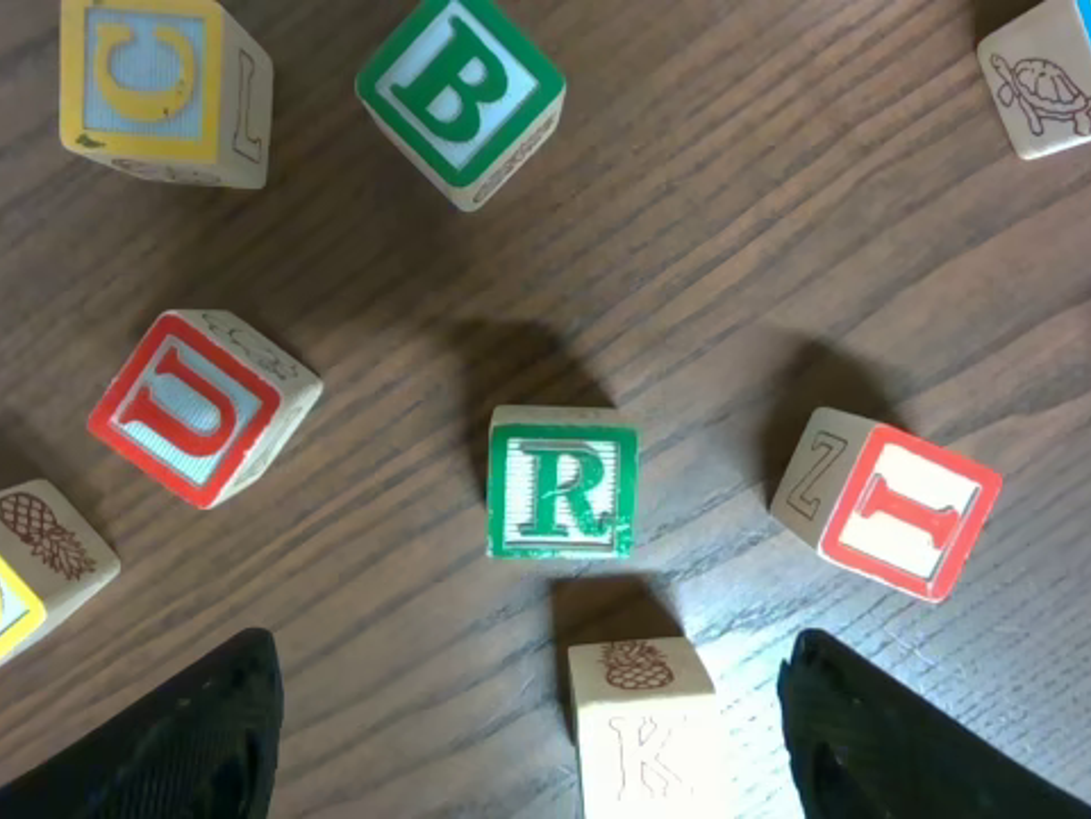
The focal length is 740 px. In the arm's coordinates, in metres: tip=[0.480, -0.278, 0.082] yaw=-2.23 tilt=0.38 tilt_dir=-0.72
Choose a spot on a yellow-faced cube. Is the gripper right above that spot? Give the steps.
Yellow-faced cube: at (164, 64)
Going straight down, the gripper lands at: (514, 555)
Offset right in the picture ≈ -0.066 m
Offset up in the picture ≈ 0.093 m
Picture right, in the arm's axes = (cos(yaw), sin(yaw)) = (cos(-2.23), sin(-2.23)) = (-0.612, -0.790)
Picture up, in the arm's axes = (-sin(yaw), cos(yaw)) = (0.790, -0.612)
Move = offset right * picture right + offset up * picture up = -0.066 * (-0.612, -0.790) + 0.093 * (0.790, -0.612) = (0.114, -0.005) m
Target = tip + move = (0.480, -0.278) + (0.114, -0.005) = (0.594, -0.283) m
Distance to move = sqrt(0.114^2 + (-0.005)^2) = 0.114 m
Lined up (within 0.02 m)? 0.114 >= 0.02, so no
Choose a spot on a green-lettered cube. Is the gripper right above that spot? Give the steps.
Green-lettered cube: at (562, 451)
Going straight down, the gripper lands at: (514, 555)
Offset right in the picture ≈ 0.009 m
Offset up in the picture ≈ 0.021 m
Picture right, in the arm's axes = (cos(yaw), sin(yaw)) = (cos(-2.23), sin(-2.23)) = (-0.612, -0.790)
Picture up, in the arm's axes = (-sin(yaw), cos(yaw)) = (0.790, -0.612)
Move = offset right * picture right + offset up * picture up = 0.009 * (-0.612, -0.790) + 0.021 * (0.790, -0.612) = (0.011, -0.020) m
Target = tip + move = (0.480, -0.278) + (0.011, -0.020) = (0.491, -0.298) m
Distance to move = sqrt(0.011^2 + (-0.020)^2) = 0.023 m
Lined up (within 0.02 m)? 0.023 >= 0.02, so no
